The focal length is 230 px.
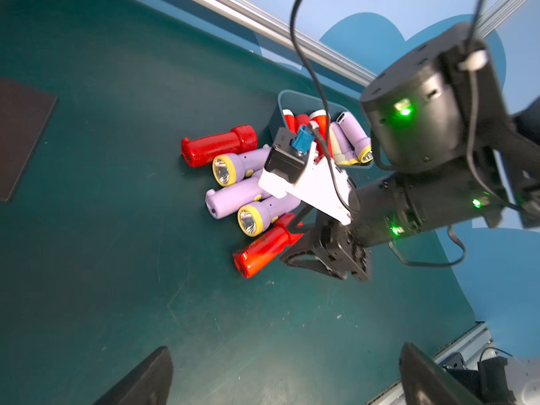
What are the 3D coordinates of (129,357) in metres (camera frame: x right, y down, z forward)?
(-0.144, 0.150, 0.238)

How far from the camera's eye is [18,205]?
24.9 centimetres

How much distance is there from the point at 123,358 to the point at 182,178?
0.210 metres

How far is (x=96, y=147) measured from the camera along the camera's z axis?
0.304 metres

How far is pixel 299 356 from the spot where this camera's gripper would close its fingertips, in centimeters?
27.2

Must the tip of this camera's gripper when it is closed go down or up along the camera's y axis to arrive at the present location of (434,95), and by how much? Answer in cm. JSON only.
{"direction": "up", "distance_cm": 11.0}

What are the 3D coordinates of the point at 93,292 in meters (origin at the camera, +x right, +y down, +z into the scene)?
(-0.183, 0.088, 0.247)

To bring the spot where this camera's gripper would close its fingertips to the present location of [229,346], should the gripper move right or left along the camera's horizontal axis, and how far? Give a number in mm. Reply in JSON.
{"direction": "left", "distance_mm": 57}

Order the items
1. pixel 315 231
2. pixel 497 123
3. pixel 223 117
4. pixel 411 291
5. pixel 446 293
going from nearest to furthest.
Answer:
1. pixel 497 123
2. pixel 315 231
3. pixel 223 117
4. pixel 411 291
5. pixel 446 293

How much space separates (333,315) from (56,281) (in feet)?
1.176

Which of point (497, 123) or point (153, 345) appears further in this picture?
point (153, 345)

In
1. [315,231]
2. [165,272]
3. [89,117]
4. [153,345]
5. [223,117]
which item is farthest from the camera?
[223,117]

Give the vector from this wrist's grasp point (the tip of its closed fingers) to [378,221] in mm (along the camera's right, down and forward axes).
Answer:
(87, -38, 94)

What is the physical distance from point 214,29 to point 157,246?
47.3cm

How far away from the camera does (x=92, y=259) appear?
0.258 metres

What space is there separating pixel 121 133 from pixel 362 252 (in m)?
0.337

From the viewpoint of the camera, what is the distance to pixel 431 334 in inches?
18.26

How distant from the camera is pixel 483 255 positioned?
1.948ft

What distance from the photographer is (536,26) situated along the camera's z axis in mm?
572

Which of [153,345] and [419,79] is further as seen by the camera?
[153,345]

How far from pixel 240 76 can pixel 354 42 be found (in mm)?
394

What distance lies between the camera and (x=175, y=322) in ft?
0.877

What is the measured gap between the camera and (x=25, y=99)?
11.34 inches

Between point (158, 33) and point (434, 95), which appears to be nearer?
point (434, 95)

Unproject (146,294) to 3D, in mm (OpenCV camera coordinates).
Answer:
(-140, 99, 266)

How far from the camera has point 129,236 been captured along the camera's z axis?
0.923 ft

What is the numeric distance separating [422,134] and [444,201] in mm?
54
